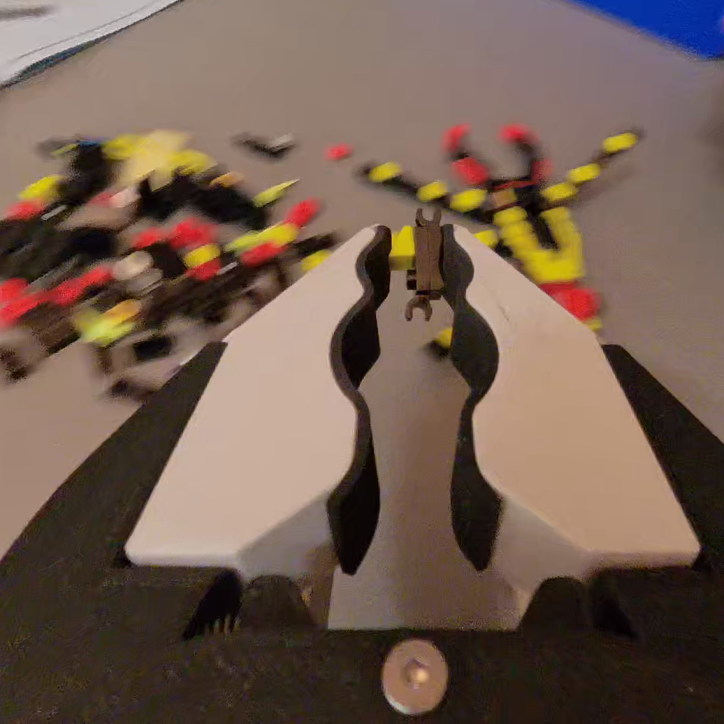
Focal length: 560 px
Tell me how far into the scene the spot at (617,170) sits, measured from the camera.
Around 30.2 centimeters.
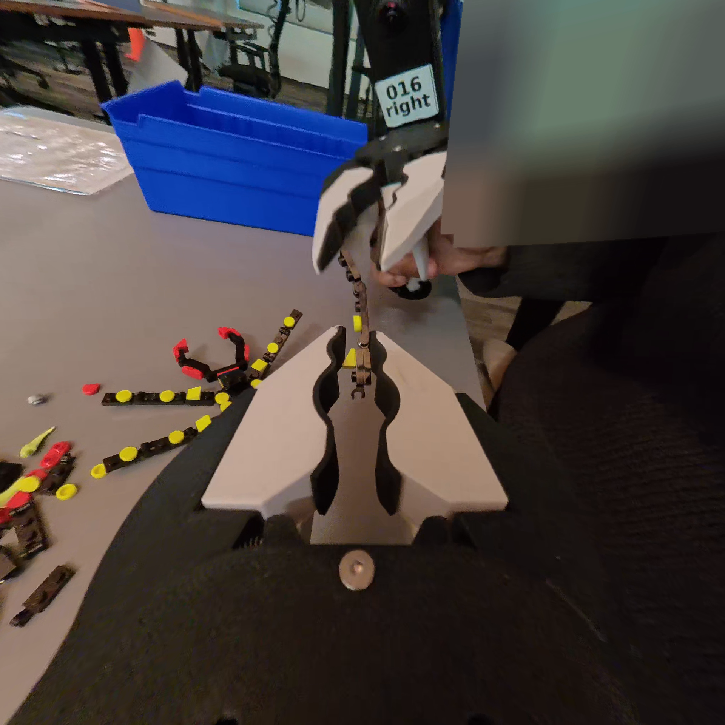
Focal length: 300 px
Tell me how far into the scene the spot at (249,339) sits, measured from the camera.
Around 26.7 centimeters.
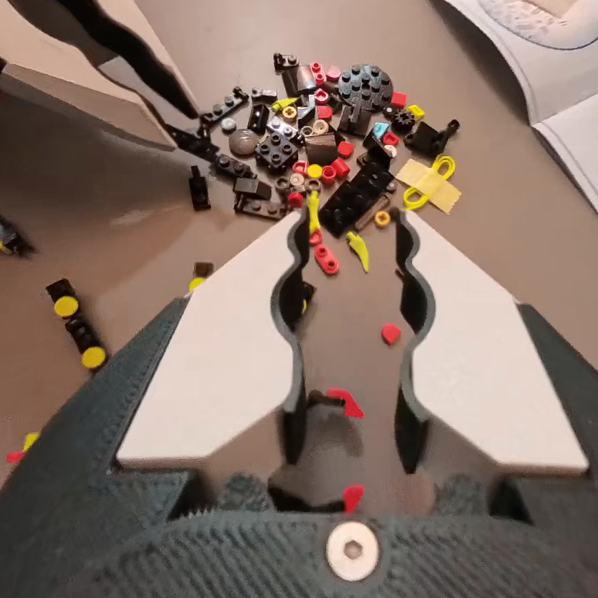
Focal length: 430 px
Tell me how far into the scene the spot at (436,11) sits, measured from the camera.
Around 24.9 centimeters.
